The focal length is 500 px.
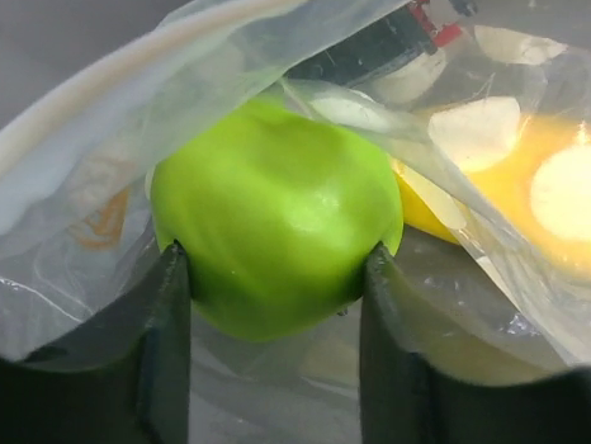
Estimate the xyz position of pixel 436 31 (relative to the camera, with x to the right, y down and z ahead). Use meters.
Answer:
(0.040, -0.053, 0.137)

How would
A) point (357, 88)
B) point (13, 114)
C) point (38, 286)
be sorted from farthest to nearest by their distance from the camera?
point (13, 114) > point (38, 286) > point (357, 88)

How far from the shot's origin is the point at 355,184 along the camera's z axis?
13.0 centimetres

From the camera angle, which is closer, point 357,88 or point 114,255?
point 357,88

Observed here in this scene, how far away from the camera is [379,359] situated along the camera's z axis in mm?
83

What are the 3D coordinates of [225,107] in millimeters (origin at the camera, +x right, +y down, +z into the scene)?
(-20, -32, 136)

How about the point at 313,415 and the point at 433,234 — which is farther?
the point at 433,234

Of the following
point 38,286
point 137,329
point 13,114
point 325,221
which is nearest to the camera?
point 137,329

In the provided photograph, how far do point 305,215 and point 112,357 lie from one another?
62mm

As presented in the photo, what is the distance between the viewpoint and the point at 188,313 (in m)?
0.098

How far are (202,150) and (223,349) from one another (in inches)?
3.58

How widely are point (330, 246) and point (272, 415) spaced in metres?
0.091

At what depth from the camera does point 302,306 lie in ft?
0.422

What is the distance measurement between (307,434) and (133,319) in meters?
0.116

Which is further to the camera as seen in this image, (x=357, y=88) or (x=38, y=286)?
(x=38, y=286)

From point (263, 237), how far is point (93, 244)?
0.324 ft

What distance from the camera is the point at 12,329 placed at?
0.589 ft

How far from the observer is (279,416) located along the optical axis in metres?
0.185

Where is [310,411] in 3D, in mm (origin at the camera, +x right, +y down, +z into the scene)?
(5, 70, 187)

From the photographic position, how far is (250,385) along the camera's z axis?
0.614 ft

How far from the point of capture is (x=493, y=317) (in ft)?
0.680

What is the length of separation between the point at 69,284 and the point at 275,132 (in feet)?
0.356

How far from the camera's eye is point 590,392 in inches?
1.37
